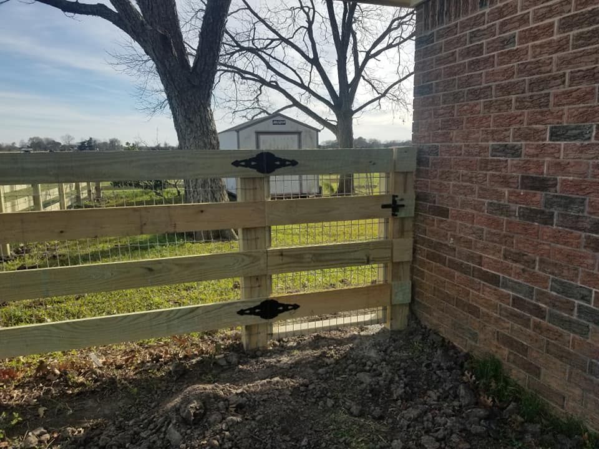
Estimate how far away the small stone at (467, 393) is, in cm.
240.4
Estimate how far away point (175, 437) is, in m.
2.08
